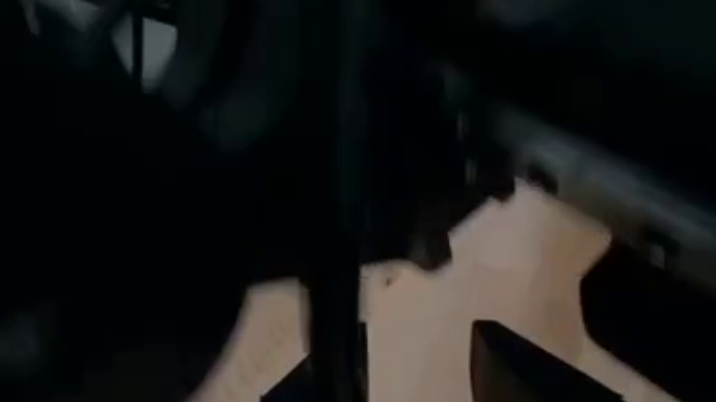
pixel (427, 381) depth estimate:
36.9 centimetres.
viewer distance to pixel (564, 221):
49.4 centimetres.
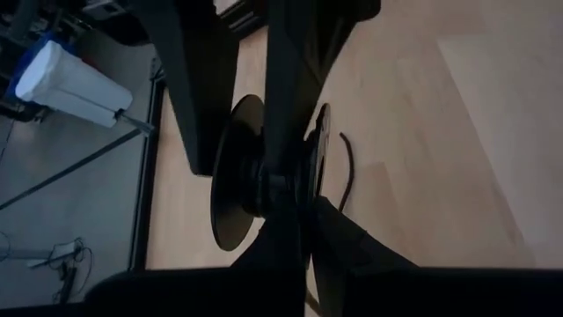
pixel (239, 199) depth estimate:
12.6 centimetres.
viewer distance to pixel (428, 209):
26.6 centimetres.
